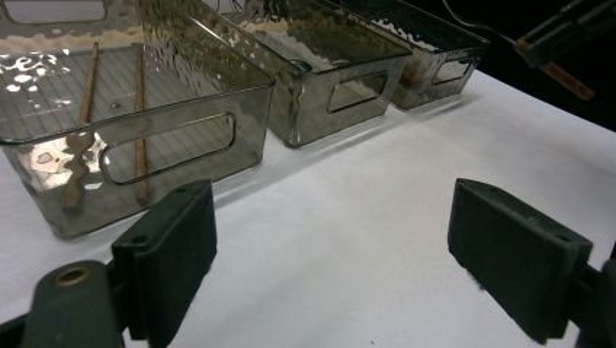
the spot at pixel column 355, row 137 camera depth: 33.1 centimeters
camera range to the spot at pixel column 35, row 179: 15.4 centimeters
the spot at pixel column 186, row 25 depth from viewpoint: 29.1 centimeters
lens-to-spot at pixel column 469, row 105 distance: 45.2 centimeters
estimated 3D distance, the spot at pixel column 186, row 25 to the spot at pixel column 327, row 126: 16.2 centimeters
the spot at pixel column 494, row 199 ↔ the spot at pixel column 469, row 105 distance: 42.6 centimeters
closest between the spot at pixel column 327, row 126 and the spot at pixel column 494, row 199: the spot at pixel column 494, row 199
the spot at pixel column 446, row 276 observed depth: 22.3 centimeters
